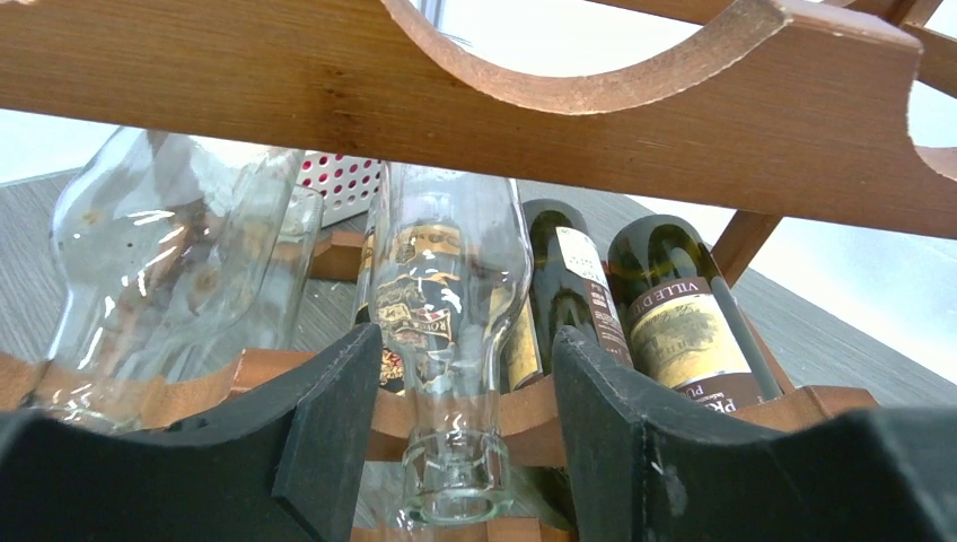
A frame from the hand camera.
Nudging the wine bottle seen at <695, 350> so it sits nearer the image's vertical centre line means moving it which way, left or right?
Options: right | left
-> left
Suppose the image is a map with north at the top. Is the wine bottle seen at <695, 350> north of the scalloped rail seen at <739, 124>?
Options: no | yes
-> no
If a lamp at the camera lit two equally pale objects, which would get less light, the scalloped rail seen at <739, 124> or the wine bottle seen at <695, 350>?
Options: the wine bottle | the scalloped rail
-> the wine bottle
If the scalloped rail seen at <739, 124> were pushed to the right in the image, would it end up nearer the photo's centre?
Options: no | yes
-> no
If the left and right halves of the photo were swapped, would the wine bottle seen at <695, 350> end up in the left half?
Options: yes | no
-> yes
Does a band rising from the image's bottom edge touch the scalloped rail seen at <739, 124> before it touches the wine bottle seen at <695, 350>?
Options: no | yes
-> no
